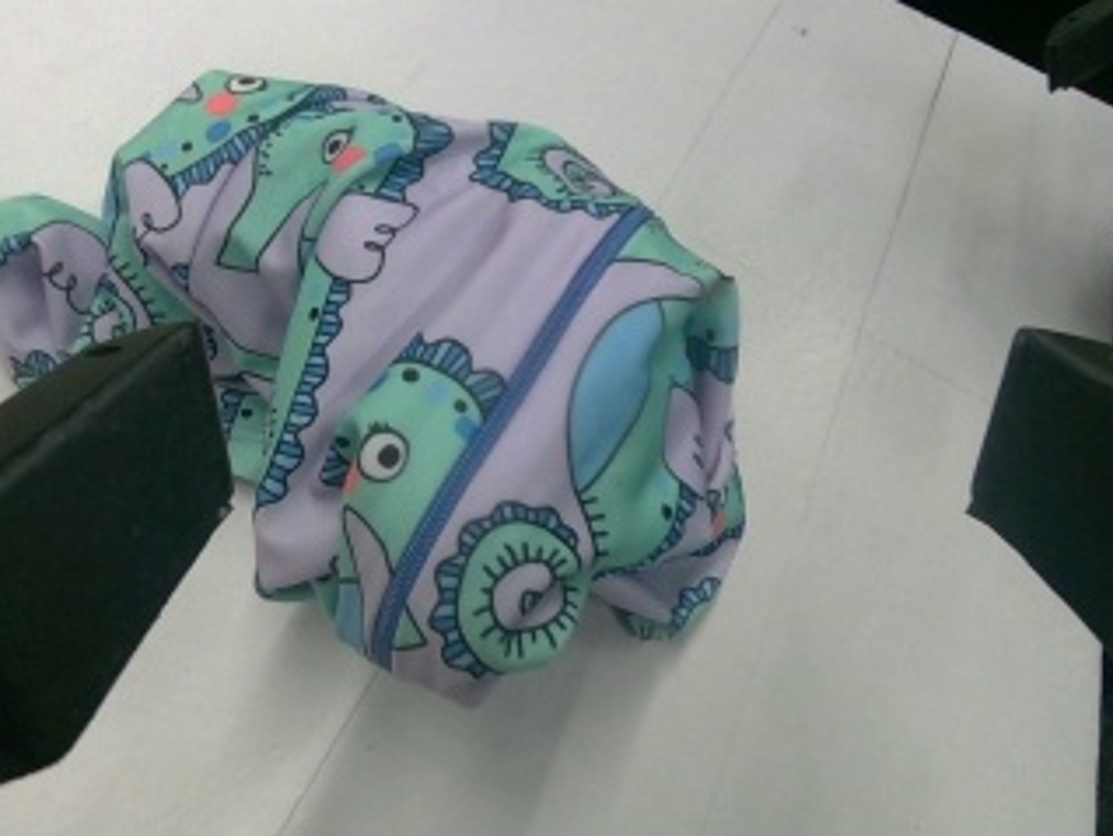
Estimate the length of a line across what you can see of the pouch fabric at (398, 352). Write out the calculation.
Physical span ≈ 18.3 cm
Edges: (140, 133), (700, 609)
Span in the image = √((700 − 140)² + (609 − 133)²) = 735 px
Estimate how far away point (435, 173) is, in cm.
16.4
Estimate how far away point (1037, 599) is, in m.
0.249
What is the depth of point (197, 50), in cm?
28.4
